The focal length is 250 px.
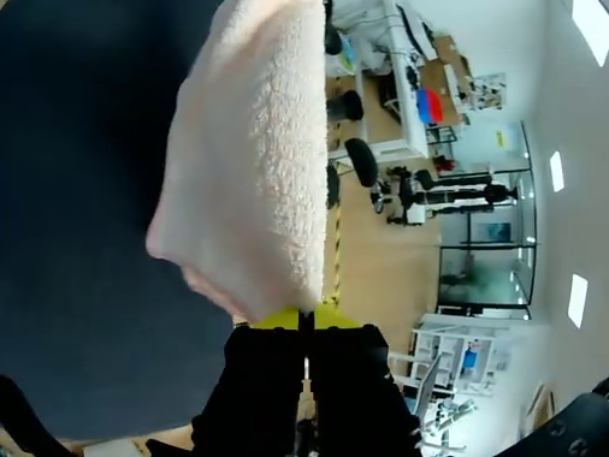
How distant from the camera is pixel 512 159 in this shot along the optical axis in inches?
122.41

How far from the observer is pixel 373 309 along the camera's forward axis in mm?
2230

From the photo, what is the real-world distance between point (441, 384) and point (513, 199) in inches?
102.13

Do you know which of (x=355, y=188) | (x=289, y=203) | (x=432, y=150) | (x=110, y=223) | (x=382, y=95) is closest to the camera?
(x=289, y=203)

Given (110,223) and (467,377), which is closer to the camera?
(110,223)

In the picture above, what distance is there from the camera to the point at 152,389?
0.350 metres

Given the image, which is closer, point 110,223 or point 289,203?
point 289,203

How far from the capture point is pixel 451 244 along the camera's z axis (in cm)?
382.8

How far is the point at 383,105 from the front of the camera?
97.03 inches

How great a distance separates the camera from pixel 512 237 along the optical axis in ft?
10.292

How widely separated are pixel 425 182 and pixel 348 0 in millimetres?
1848

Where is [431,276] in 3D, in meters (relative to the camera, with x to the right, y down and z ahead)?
(1.968, 0.758, 3.555)

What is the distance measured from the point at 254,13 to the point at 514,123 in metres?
4.949

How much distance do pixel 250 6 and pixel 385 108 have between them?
2878 mm

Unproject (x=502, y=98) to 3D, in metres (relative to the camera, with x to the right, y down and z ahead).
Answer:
(2.866, -1.853, 2.457)

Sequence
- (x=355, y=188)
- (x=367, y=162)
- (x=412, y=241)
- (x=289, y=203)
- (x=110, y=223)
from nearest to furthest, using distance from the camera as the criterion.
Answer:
(x=289, y=203)
(x=110, y=223)
(x=367, y=162)
(x=355, y=188)
(x=412, y=241)

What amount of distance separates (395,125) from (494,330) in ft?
9.750

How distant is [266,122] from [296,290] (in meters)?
0.075

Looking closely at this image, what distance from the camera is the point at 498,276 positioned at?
316.7cm

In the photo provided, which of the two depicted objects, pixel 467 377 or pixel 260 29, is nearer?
pixel 260 29

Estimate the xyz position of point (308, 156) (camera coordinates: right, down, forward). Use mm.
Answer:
(2, -31, 106)

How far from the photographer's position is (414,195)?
2279mm

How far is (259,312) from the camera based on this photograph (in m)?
0.115
